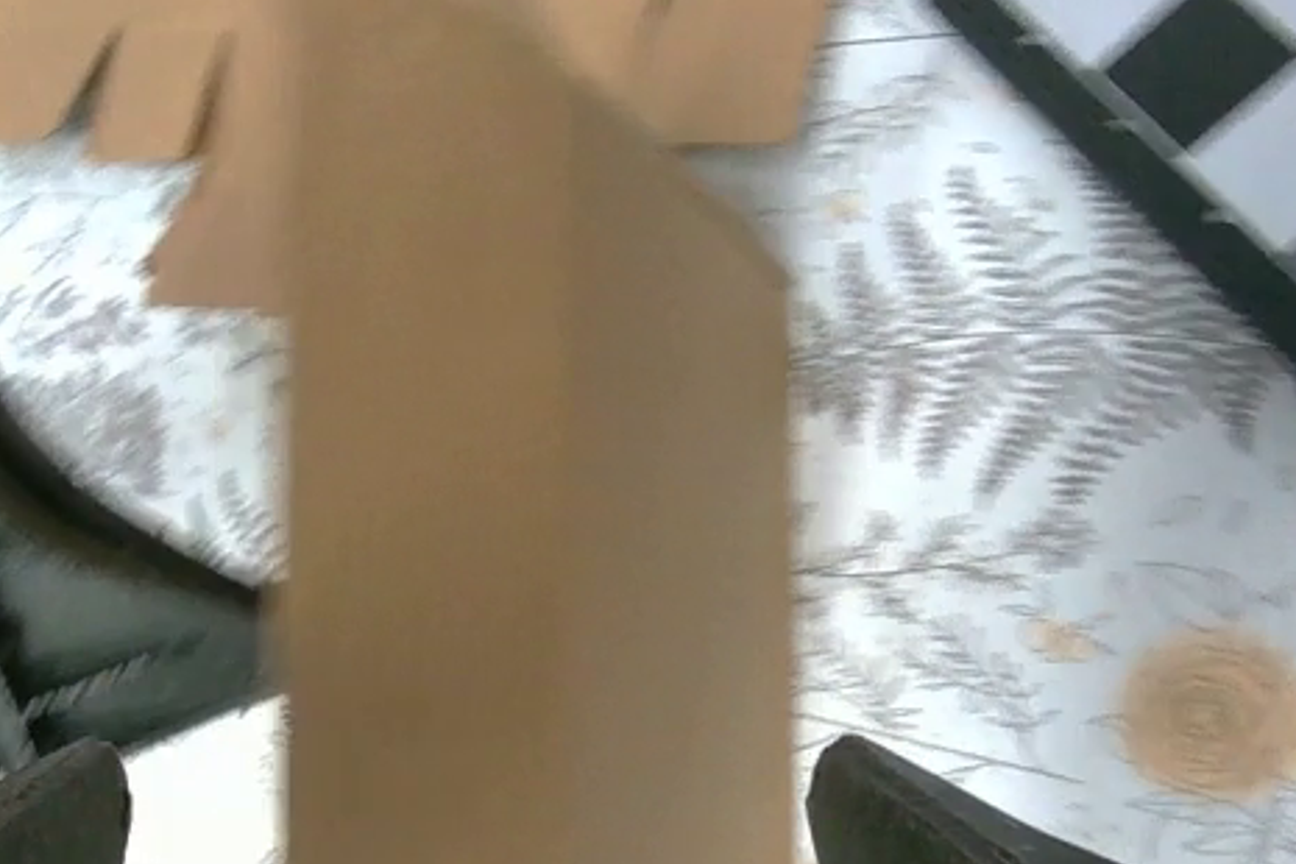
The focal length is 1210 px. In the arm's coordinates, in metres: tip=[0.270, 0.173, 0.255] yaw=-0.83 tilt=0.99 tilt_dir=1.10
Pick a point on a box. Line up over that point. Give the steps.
Box: pixel (533, 636)
Going straight down, the gripper lands at: (865, 687)
Gap right in the picture ≈ -0.023 m
Gap up in the picture ≈ 0.016 m
Picture right, in the arm's axes = (cos(yaw), sin(yaw)) = (cos(-0.83), sin(-0.83)) = (0.675, -0.738)
Picture up, in the arm's axes = (-sin(yaw), cos(yaw)) = (0.738, 0.675)
Move = gap right × picture right + gap up × picture up = -0.023 × (0.675, -0.738) + 0.016 × (0.738, 0.675) = (-0.004, 0.028) m
New position = tip + move = (0.270, 0.173) + (-0.004, 0.028) = (0.266, 0.201) m
Length of the move = √((-0.004)² + 0.028²) = 0.028 m
Lined up already (within 0.02 m)? 0.028 ≥ 0.02, so no
